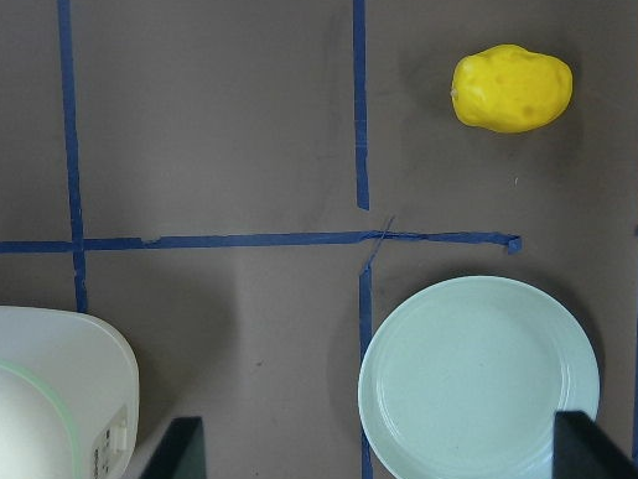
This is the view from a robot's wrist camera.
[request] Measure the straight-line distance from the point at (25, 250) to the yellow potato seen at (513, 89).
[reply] It's about 42.2 cm.
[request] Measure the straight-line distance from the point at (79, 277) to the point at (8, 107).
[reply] It's about 15.6 cm.
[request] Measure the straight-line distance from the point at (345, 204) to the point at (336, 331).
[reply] It's about 11.0 cm.
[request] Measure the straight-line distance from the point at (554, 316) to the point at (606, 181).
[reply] It's about 12.1 cm.
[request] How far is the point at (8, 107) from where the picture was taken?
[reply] Somewhere near 48.4 cm.
